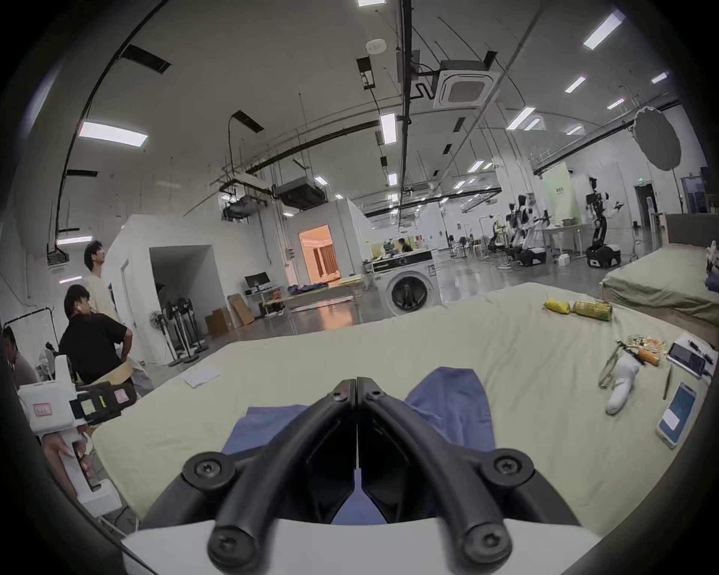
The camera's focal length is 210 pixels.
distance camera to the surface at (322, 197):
6.69m
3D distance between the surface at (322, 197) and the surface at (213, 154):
4.03m
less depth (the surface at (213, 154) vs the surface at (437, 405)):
the surface at (437, 405)
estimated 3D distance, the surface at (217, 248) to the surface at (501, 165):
9.10m
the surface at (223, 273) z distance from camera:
5.06m
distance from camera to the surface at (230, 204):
5.46m
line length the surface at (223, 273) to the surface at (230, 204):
2.24m
